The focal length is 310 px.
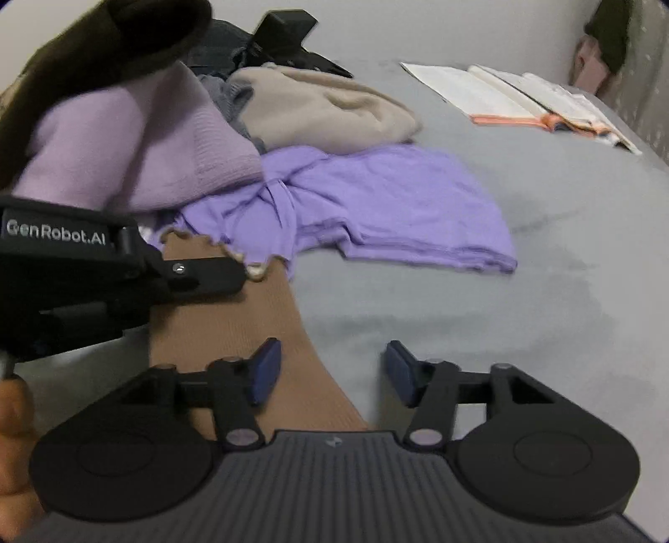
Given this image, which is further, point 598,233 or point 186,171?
point 598,233

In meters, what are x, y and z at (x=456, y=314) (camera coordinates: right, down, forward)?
(0.076, 0.026, 0.189)

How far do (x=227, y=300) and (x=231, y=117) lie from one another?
0.596 feet

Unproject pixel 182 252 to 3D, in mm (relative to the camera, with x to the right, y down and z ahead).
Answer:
(-99, -14, 182)

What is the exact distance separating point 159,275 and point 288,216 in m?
0.12

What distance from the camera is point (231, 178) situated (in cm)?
22.3

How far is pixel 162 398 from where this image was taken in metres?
0.07

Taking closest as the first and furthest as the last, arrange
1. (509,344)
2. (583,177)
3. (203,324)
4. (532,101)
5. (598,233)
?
1. (203,324)
2. (509,344)
3. (598,233)
4. (583,177)
5. (532,101)

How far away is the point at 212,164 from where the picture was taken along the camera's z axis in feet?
0.72

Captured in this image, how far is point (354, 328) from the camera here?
0.18 metres

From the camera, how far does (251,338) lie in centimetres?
14.4

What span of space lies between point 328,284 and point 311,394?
0.09 meters

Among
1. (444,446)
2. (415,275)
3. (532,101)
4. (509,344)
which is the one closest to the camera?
(444,446)

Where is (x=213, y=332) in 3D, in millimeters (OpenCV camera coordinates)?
(-60, 28, 140)

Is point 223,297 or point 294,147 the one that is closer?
point 223,297

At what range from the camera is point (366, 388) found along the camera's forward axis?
15.8cm

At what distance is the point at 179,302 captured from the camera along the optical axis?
14.3 centimetres

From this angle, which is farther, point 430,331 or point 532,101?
point 532,101

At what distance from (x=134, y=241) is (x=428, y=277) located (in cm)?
17.7

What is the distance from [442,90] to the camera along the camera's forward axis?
0.49m

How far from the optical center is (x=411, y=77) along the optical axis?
1.765ft

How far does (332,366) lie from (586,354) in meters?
0.18

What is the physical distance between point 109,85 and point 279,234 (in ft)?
0.60
